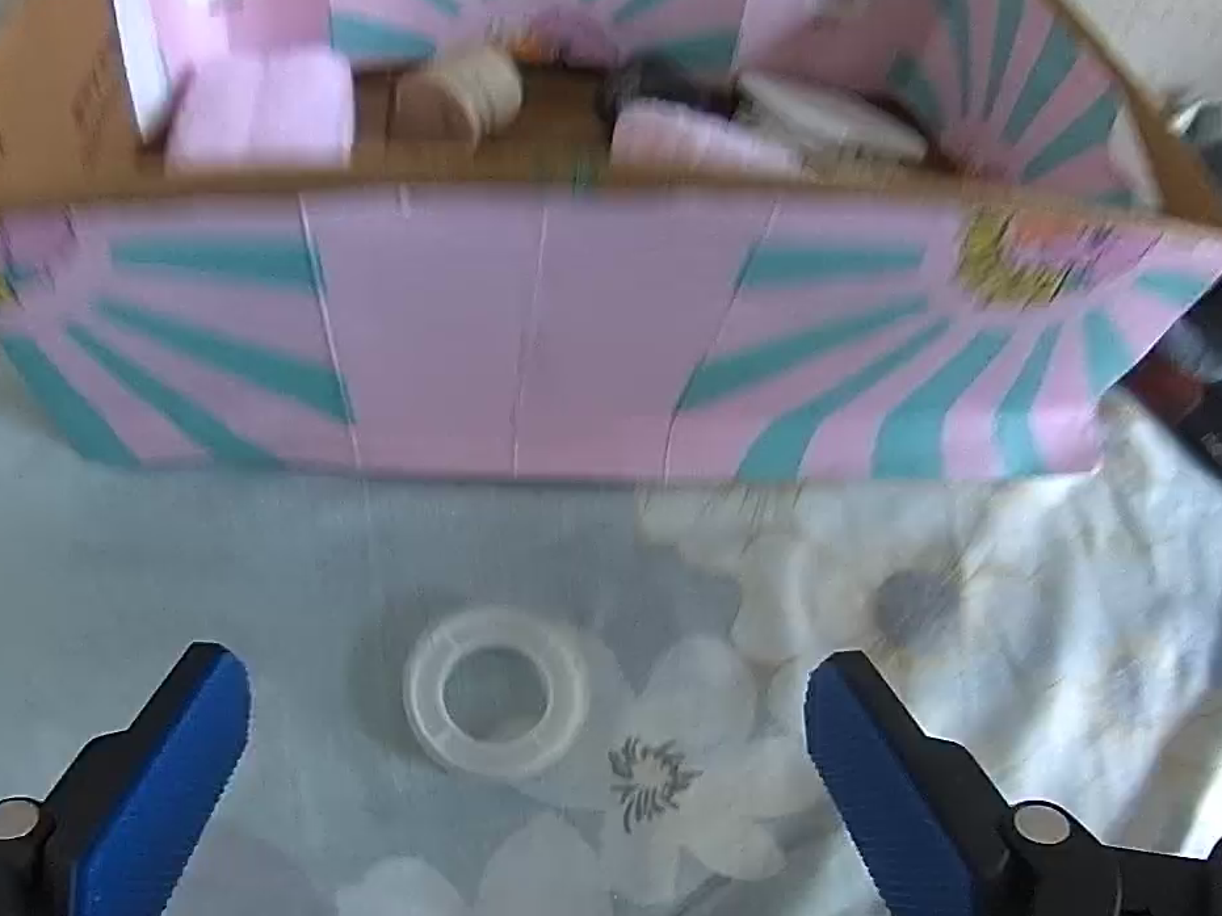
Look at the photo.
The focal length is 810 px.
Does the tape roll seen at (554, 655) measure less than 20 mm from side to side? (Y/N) N
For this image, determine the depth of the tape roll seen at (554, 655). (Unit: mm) 195 mm
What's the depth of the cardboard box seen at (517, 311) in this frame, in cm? 16.0 cm
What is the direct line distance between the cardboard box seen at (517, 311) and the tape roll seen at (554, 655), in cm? 8.7 cm
